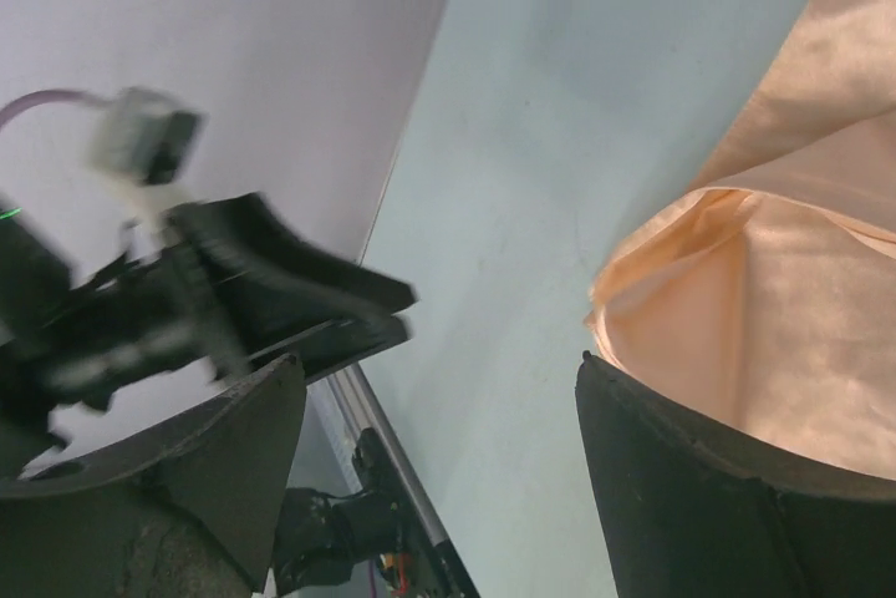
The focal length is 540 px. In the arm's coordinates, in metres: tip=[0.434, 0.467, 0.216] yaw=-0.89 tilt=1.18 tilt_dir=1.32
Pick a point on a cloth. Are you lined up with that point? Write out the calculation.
Cloth: at (779, 298)
Going straight down, the gripper lands at: (765, 321)
Error right in the picture ≈ 0.007 m
Error up in the picture ≈ 0.011 m
Picture right, in the arm's axes = (cos(yaw), sin(yaw)) = (cos(-0.89), sin(-0.89)) = (0.629, -0.777)
Picture up, in the arm's axes = (-sin(yaw), cos(yaw)) = (0.777, 0.629)
Move = error right × picture right + error up × picture up = 0.007 × (0.629, -0.777) + 0.011 × (0.777, 0.629) = (0.013, 0.001) m
Target = tip + move = (0.434, 0.467) + (0.013, 0.001) = (0.447, 0.468) m
Length of the move = √(0.013² + 0.001²) = 0.013 m
Lined up (within 0.02 m)? 0.013 < 0.02, so yes
